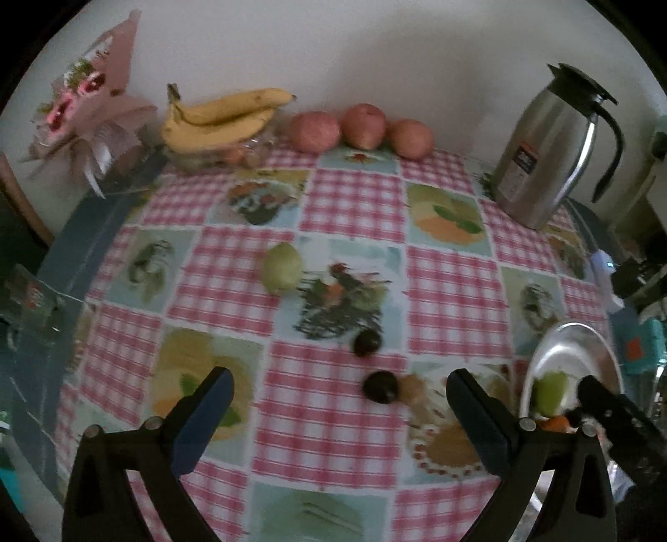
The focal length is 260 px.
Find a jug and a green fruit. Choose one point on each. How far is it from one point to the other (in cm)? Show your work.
Jug: pixel (520, 185), depth ≈ 27.9 cm
Green fruit: pixel (281, 272), depth ≈ 22.2 cm
Offset across the image ≈ 34.4 cm
Depth offset = 27.9 - 22.2 = 5.7 cm
Distance = √(offset across the image² + depth offset²) = √(34.4² + 5.7²) = 34.9 cm
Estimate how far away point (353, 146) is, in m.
0.373
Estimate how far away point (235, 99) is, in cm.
28.2
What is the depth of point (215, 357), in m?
0.214
